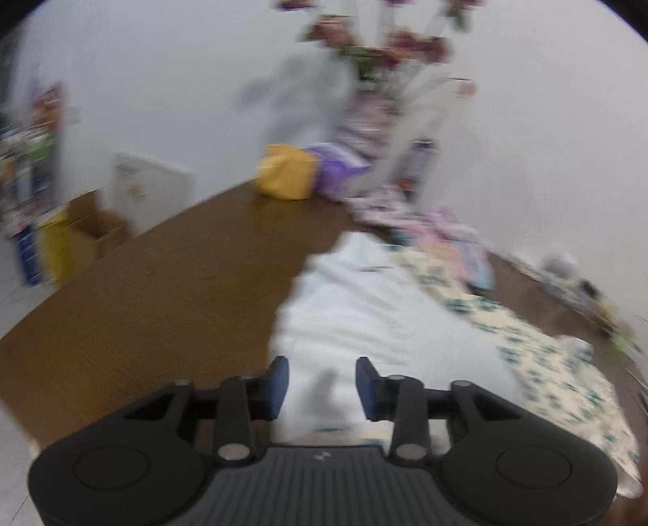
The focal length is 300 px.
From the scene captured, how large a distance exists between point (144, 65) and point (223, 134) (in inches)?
18.37

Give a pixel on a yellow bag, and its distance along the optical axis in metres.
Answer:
(286, 178), 0.474 metres

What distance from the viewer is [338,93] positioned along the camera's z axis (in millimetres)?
658

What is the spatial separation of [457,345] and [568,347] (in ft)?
0.924

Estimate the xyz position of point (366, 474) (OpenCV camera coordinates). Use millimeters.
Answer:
(9, 37, 54)

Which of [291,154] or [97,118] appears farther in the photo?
[97,118]

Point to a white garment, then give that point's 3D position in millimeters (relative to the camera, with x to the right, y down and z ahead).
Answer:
[365, 316], at (41, 22, 296)

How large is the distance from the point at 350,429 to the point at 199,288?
176 millimetres

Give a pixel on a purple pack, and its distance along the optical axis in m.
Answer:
(336,170), 0.536 m

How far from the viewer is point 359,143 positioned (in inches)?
23.89

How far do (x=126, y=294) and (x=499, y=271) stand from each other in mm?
705

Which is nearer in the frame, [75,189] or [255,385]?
[255,385]

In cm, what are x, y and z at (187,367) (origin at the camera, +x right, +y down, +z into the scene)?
(-9.5, 5.2, 19.3)

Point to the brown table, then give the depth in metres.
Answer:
(162, 283), 0.246 metres

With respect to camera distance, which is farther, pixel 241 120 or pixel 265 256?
pixel 241 120

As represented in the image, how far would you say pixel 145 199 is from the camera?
0.952 m

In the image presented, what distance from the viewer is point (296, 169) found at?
0.469 metres

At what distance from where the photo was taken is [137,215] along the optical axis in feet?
3.276

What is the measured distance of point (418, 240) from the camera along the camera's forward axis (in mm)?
469

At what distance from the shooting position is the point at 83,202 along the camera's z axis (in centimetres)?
88.4

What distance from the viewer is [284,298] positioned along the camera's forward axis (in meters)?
0.288
